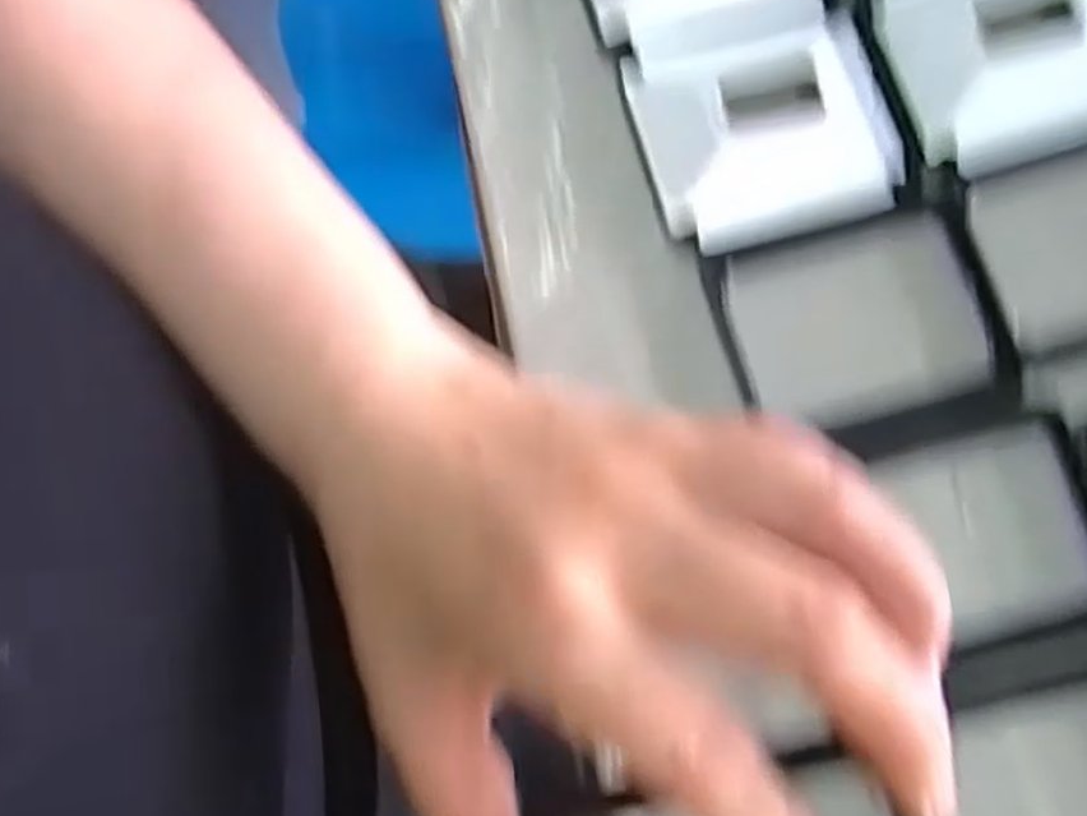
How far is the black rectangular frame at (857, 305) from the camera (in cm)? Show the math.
Edges: (737, 358), (976, 293)
Actual size ≈ 7.4 cm
Apparent size = √((976 − 737)² + (358 − 293)²) = 248 px
Focal length ≈ 990 px
Depth = focal length × actual size / apparent size = 990 × 7.4 / 248 = 29.5 cm
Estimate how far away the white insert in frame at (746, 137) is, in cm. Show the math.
Edges: (646, 166), (886, 104)
Actual size ≈ 7.5 cm
Apparent size = √((886 − 646)² + (166 − 104)²) = 248 px
Depth = focal length × actual size / apparent size = 990 × 7.5 / 248 = 29.9 cm
